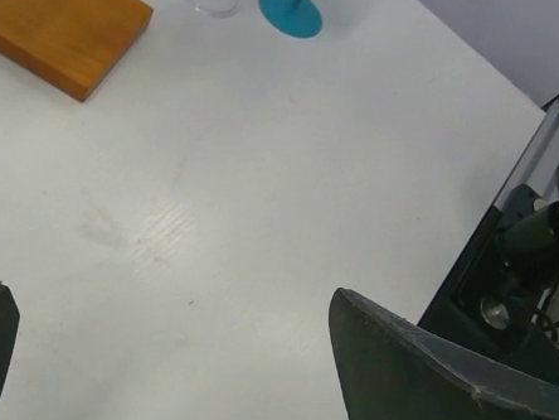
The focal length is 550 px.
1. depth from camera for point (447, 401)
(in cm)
8.4 centimetres
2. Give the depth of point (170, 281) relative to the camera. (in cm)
38.6 centimetres
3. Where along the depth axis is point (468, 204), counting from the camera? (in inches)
23.0 inches
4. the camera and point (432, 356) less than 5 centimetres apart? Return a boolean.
false
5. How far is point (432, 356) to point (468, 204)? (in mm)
513 millimetres
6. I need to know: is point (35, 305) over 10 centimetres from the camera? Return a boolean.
true
